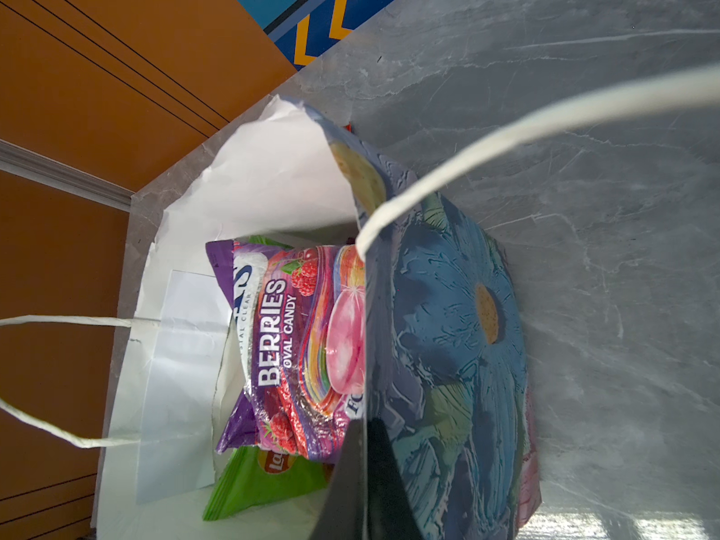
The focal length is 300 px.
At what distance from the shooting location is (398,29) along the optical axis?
18.27 inches

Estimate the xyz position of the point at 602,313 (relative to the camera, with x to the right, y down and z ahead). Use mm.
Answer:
(219, 36, 270)

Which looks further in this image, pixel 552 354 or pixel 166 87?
pixel 166 87

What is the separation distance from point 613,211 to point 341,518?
341mm

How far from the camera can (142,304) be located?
0.778 feet

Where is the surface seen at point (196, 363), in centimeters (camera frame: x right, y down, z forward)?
(-13.4, 7.1, 25.4)

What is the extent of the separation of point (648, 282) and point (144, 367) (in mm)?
426

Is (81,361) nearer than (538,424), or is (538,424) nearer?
(538,424)

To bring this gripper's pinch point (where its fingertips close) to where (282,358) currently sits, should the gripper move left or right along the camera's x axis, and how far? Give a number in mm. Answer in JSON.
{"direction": "left", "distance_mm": 41}

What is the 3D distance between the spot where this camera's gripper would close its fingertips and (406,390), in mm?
25

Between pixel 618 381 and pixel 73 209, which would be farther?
pixel 73 209

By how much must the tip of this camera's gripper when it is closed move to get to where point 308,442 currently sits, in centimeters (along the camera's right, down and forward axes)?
(-2.6, 3.3, 5.8)

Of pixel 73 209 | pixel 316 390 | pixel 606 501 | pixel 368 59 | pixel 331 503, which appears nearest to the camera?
pixel 331 503

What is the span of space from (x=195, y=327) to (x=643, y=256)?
387 mm

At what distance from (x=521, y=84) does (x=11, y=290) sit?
977 mm

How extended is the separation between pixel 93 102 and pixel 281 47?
0.391 metres

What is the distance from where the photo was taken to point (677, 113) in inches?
10.58

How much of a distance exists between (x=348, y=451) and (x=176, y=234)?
183mm

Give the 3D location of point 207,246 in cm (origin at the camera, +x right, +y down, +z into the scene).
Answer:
(-10.2, -1.5, 20.5)

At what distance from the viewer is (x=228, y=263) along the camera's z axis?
193 mm

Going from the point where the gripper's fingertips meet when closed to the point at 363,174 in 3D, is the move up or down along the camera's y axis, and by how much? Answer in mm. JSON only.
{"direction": "up", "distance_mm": 82}

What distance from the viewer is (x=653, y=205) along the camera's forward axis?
10.44 inches

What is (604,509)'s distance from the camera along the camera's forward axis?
0.246 m

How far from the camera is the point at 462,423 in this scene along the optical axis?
0.136 m

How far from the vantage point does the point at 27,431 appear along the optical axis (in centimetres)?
60.4

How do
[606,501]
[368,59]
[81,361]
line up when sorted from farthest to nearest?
1. [81,361]
2. [368,59]
3. [606,501]

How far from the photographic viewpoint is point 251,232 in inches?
8.32
